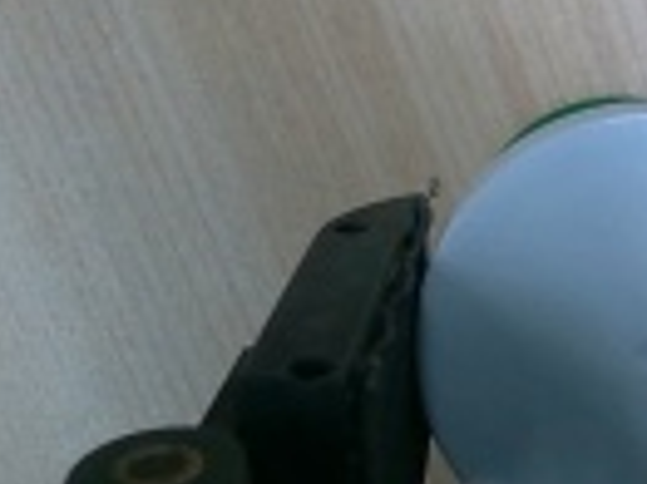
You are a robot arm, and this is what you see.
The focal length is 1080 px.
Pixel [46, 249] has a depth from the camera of 154 mm.
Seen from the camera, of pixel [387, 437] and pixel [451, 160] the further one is pixel [451, 160].
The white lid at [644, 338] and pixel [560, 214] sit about 12 mm from each other.
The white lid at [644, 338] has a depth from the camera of 81 mm.
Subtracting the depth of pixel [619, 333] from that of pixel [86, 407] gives 75 mm.
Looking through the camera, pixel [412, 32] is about 139 mm away.
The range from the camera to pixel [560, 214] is 83 mm.
